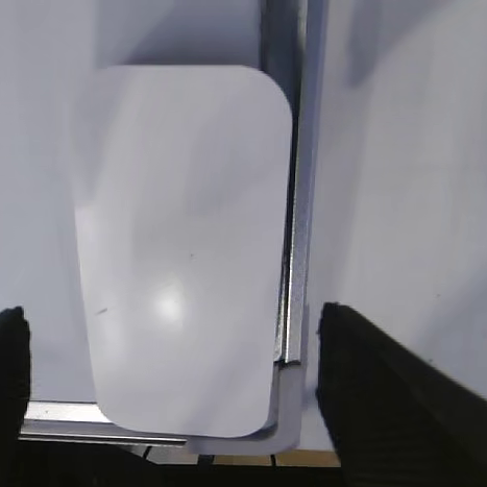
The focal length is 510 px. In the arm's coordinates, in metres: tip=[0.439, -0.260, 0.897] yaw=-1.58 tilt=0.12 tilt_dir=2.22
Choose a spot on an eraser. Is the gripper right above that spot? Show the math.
Eraser: pixel (180, 244)
Spot straight below the gripper: (181, 249)
Error right in the image: about -0.001 m
Error up in the image: about 0.001 m
Image right, in the arm's axes = (cos(yaw), sin(yaw)) = (cos(-1.58), sin(-1.58)) = (-0.009, -1.000)
Image up, in the arm's axes = (-sin(yaw), cos(yaw)) = (1.000, -0.009)
Move = error right * image right + error up * image up = -0.001 * (-0.009, -1.000) + 0.001 * (1.000, -0.009) = (0.001, 0.001) m
New position = tip + move = (0.439, -0.260) + (0.001, 0.001) = (0.440, -0.259) m
Distance to move = sqrt(0.001^2 + 0.001^2) = 0.001 m
Lined up (within 0.02 m)? 0.001 < 0.02, so yes
